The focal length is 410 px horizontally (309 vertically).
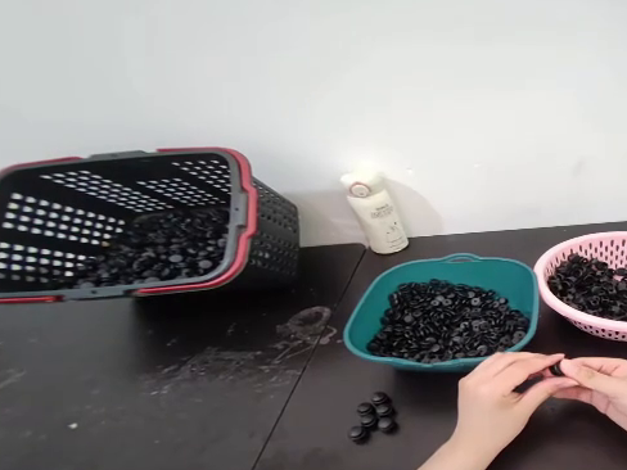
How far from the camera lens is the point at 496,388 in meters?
0.296

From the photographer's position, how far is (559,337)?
47.3 centimetres

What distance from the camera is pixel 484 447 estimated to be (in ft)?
0.966

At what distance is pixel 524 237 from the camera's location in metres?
0.713

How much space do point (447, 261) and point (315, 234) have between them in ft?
1.196

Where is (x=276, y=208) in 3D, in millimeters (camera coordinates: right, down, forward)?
(-50, -53, 733)

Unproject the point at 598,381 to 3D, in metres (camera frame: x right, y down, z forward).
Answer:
(0.218, 0.161, 0.268)

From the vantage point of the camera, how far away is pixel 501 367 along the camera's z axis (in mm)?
306

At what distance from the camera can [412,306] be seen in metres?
0.538

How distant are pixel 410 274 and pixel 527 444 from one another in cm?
31.5

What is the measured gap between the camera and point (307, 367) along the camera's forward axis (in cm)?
55.2

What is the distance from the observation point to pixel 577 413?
340mm

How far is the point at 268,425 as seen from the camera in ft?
1.594

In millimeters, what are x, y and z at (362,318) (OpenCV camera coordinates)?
(50, 130, 501)
